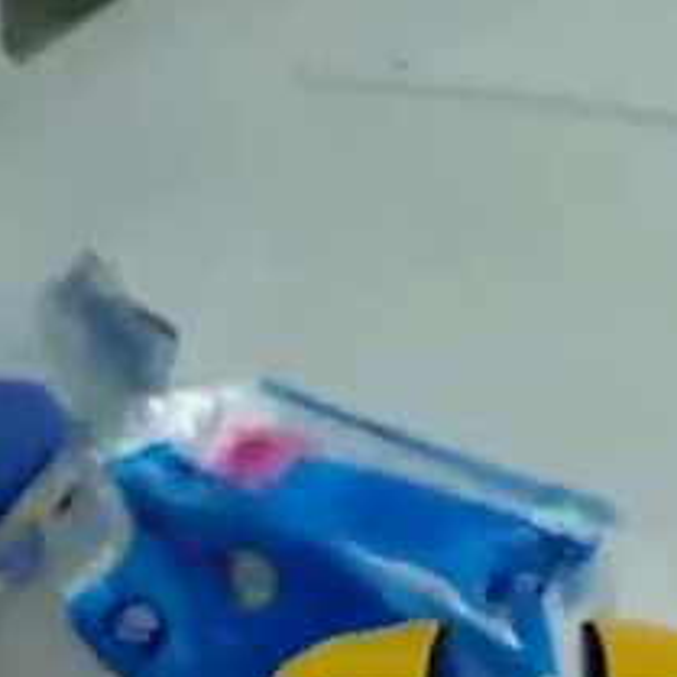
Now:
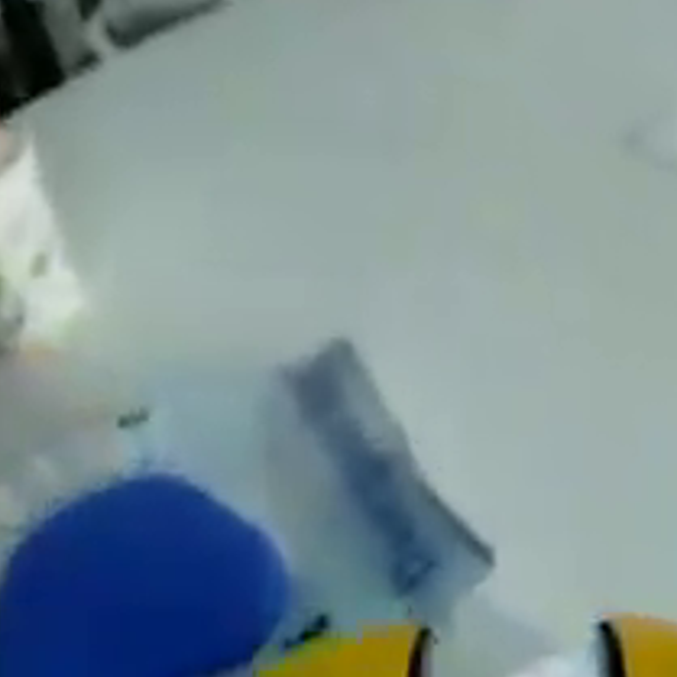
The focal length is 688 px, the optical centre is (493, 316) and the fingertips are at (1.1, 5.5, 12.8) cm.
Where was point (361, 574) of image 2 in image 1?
[107, 386]
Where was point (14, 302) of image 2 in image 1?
out of view
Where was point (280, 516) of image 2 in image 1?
[56, 372]
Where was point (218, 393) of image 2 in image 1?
[8, 313]
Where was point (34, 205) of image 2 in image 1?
out of view
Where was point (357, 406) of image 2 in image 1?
[94, 279]
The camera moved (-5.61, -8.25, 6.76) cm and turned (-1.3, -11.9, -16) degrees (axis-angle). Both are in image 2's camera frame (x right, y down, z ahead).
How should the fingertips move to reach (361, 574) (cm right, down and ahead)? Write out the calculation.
Same point in image 1: (107, 386)
Lens distortion: too large to triangulate
Depth ≈ 17.4 cm
Right of the camera ≈ -3.6 cm
Down from the camera ≈ 7.0 cm
Offset = (right, down, depth) − fingertips = (-3.6, 7.0, 17.4) − (1.1, 5.5, 12.8) = (-4.7, 1.5, 4.6) cm
Between the fingers? no
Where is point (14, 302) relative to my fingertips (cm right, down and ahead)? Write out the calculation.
Same point in image 1: out of view, so can't triangulate
Depth ≈ 24.2 cm
Right of the camera ≈ -20.5 cm
Down from the camera ≈ -0.6 cm
Offset = (right, down, depth) − fingertips = (-20.5, -0.6, 24.2) − (1.1, 5.5, 12.8) = (-21.6, -6.1, 11.4) cm
Between the fingers? no
